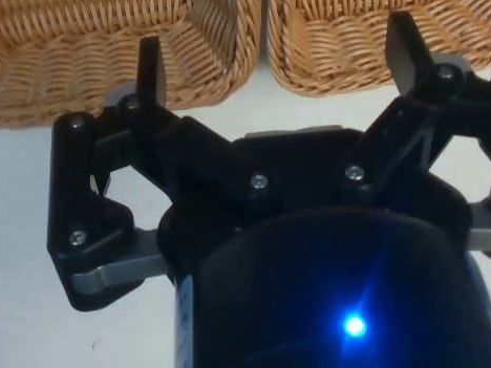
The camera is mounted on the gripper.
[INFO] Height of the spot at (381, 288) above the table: 13 in.
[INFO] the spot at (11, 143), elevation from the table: 0 in.
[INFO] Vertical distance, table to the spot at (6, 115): 2 in.
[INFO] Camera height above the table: 16 in.
